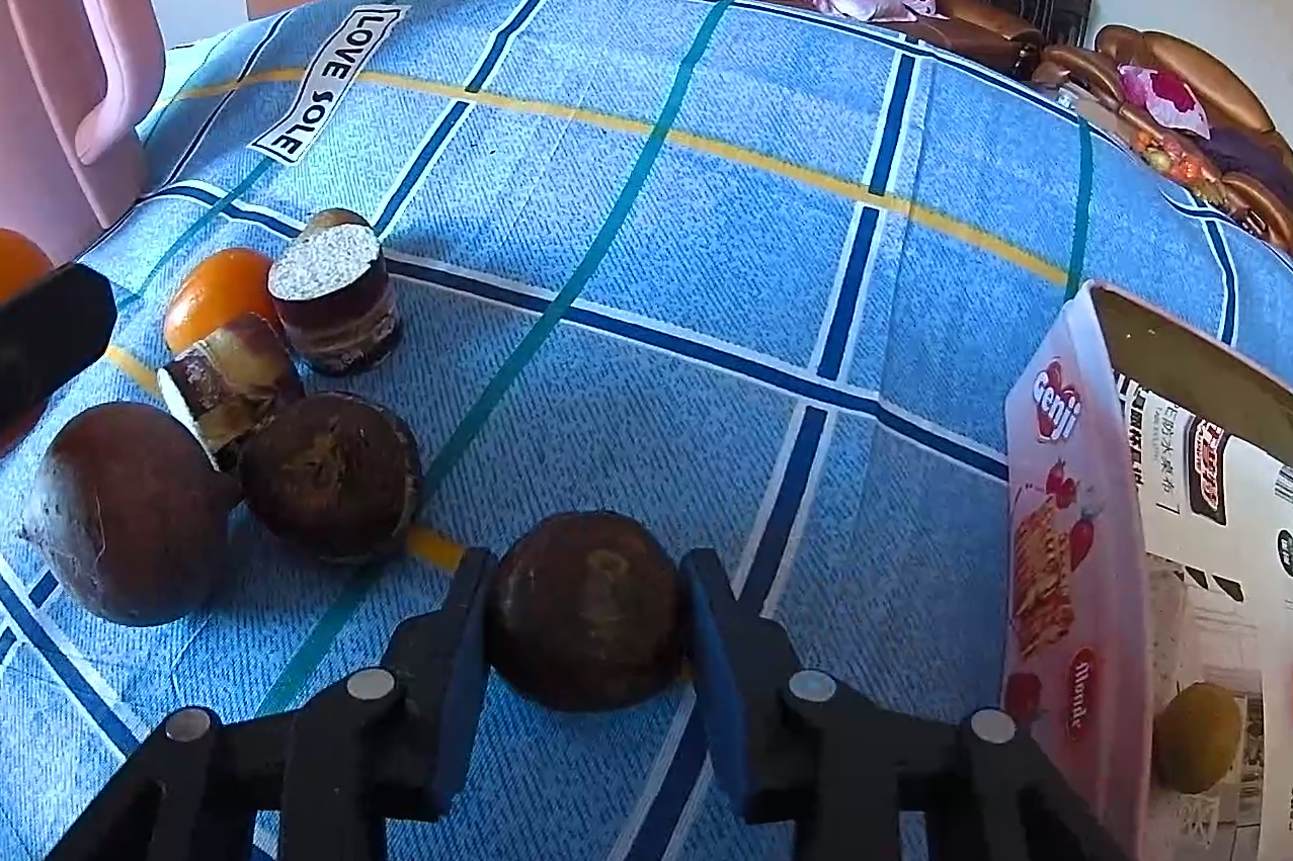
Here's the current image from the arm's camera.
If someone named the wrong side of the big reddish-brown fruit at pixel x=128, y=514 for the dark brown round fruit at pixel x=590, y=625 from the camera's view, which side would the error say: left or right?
Left
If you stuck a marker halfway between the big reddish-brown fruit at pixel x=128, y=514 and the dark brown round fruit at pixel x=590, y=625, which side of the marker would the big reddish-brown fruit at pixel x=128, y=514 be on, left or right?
Left
